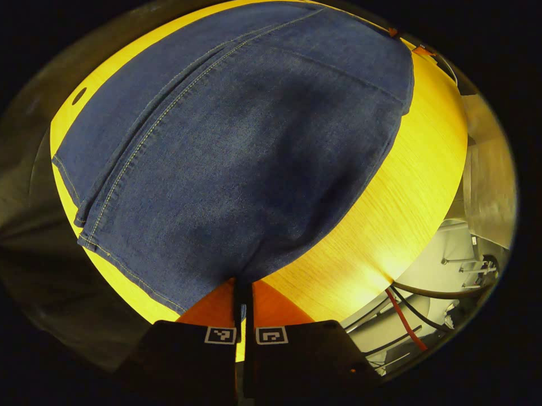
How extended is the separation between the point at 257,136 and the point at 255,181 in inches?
1.48

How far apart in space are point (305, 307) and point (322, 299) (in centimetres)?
1.7

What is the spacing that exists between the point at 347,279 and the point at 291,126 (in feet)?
0.48

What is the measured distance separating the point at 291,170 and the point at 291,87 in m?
0.08

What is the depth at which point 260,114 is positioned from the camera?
121 millimetres

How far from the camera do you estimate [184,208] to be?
12.5cm

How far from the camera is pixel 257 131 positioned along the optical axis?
0.12 m

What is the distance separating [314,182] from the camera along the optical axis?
0.13 meters

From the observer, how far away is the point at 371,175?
0.12m

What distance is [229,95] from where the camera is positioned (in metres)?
0.12

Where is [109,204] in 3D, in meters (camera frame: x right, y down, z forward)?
(-0.151, 0.001, 0.121)

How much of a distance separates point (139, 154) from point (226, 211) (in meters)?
0.10

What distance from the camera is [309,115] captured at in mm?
120

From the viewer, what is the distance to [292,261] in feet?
0.42

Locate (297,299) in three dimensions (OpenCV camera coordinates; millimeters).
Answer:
(25, 93, 134)

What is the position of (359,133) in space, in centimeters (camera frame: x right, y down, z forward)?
(7.1, -6.1, 12.0)

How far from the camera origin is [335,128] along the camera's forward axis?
0.394 ft

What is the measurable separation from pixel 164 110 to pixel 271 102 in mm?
90
